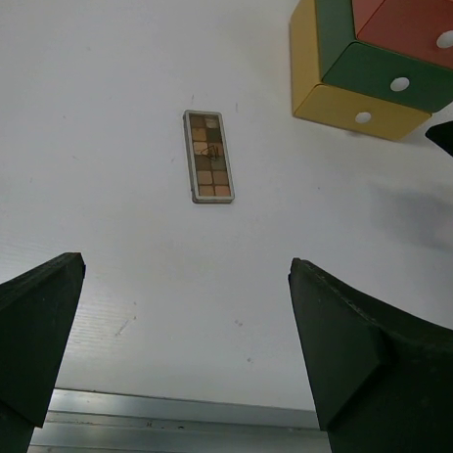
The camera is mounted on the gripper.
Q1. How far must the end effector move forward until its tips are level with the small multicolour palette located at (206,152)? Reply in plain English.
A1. The remaining forward travel before the fingers are even with the small multicolour palette located at (206,152) is 30.1 centimeters.

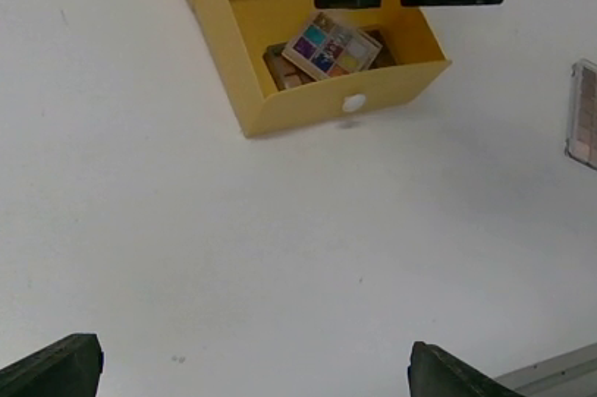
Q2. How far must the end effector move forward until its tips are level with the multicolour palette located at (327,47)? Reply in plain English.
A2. The remaining forward travel before the fingers are even with the multicolour palette located at (327,47) is 40.7 centimeters.

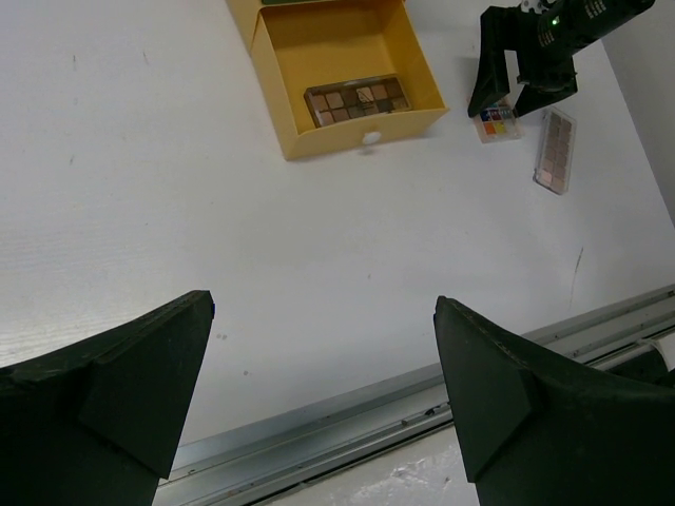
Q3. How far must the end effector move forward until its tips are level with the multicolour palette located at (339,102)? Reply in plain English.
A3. The remaining forward travel before the fingers are even with the multicolour palette located at (339,102) is 36.0 centimeters.

